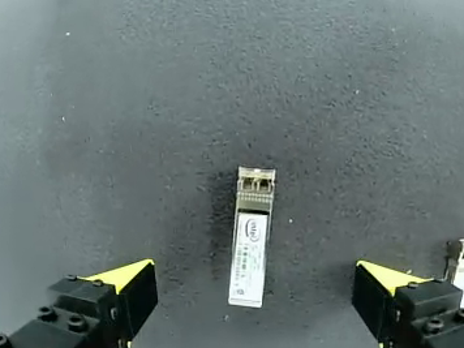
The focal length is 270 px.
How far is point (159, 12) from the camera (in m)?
0.124
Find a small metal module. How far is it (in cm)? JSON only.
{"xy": [257, 184], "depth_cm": 10.4}
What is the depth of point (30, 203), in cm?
11.8
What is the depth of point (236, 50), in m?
0.119
